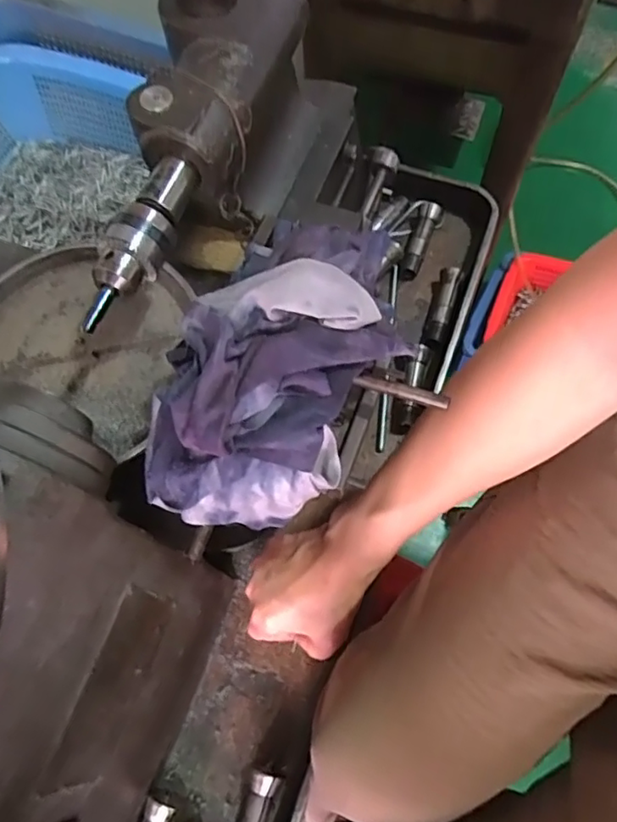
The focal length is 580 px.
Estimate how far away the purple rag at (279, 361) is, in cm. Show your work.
Edge pixels: (357, 232), (192, 525)
True size: about 16.6 cm
Size in the image = sqrt((357 - 192)^2 + (525 - 232)^2) = 336 px
Distance from the camera = focal length * true size / size in the image = 580 * 16.6 / 336 = 28.7 cm
